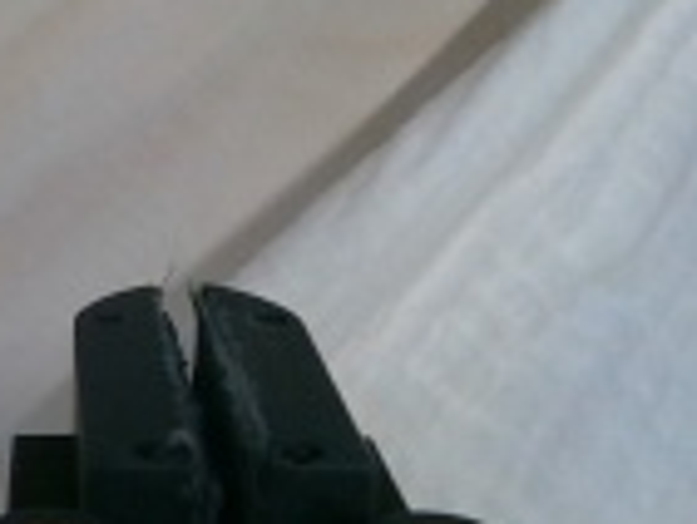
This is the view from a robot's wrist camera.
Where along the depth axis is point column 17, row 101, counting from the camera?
~0.162 m
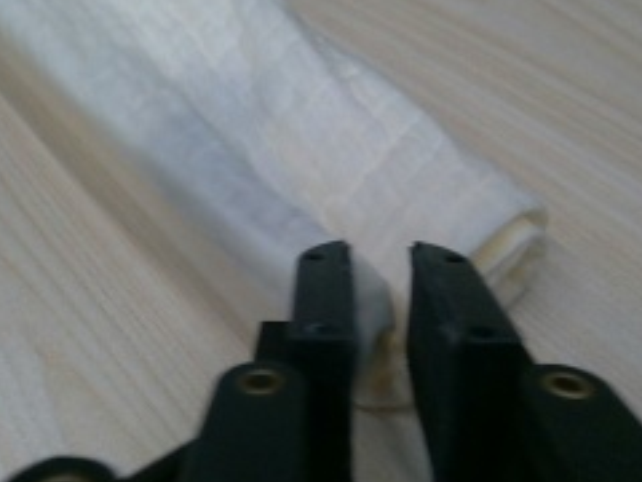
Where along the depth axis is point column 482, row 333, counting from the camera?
~0.074 m
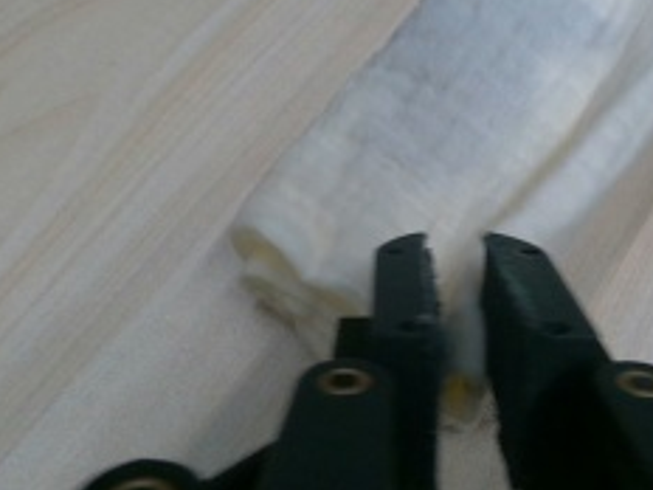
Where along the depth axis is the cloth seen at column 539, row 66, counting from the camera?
~0.132 m
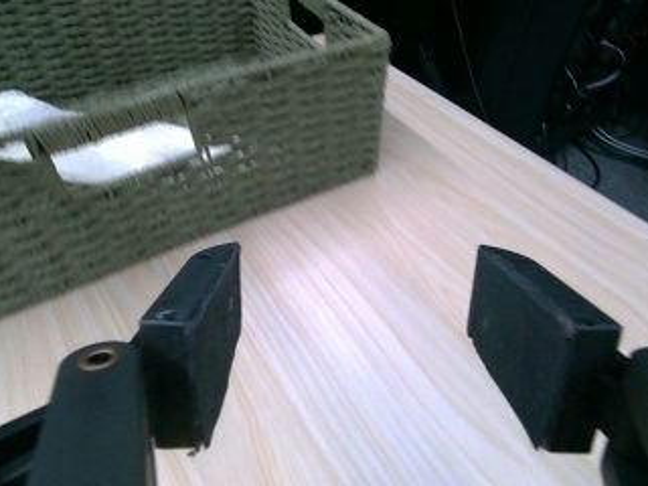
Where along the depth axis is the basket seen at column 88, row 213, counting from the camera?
~0.274 m
